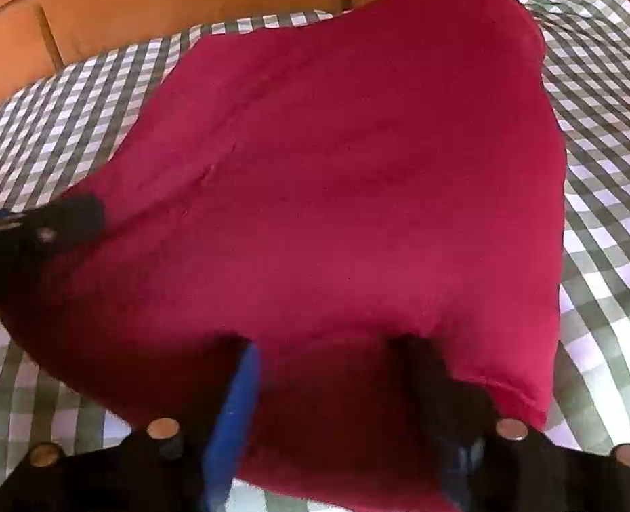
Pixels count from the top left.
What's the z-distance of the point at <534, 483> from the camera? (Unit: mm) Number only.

59

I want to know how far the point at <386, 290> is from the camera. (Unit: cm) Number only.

12.8

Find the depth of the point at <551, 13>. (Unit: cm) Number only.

40.1

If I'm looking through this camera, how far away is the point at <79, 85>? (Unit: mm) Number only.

398

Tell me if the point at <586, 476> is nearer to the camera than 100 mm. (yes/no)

Yes.

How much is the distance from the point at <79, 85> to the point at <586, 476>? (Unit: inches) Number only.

20.9

